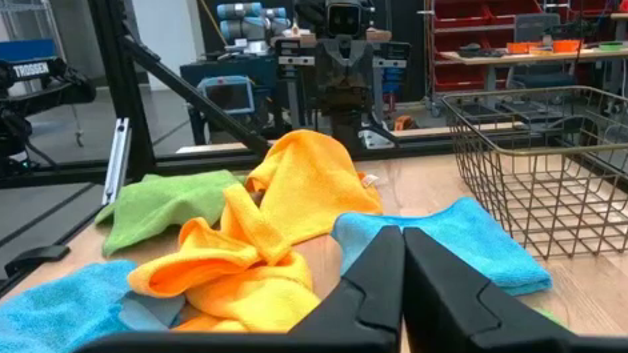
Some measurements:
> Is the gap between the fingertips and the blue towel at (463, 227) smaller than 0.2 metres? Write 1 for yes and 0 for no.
0
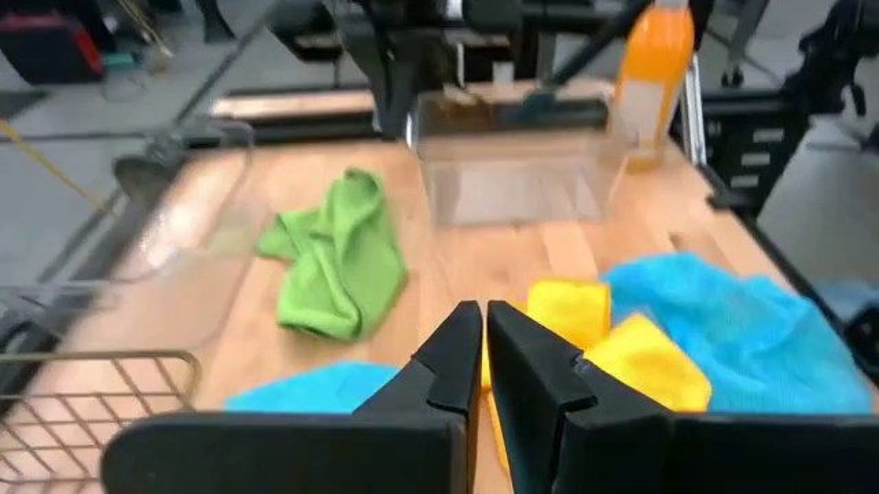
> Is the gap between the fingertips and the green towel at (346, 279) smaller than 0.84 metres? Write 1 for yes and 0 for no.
1
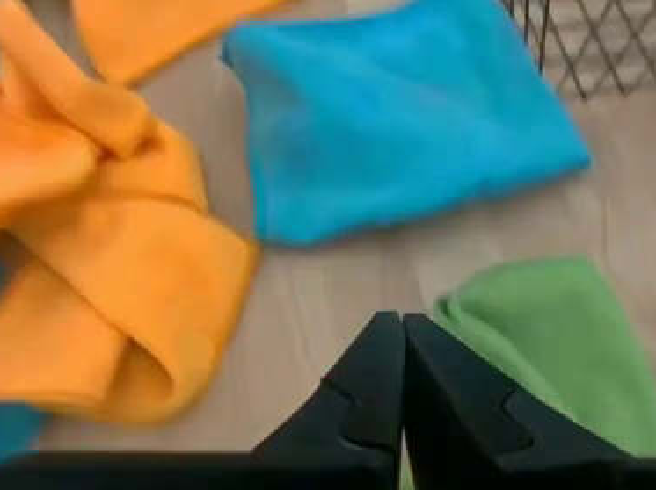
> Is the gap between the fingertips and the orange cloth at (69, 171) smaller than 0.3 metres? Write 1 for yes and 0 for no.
1
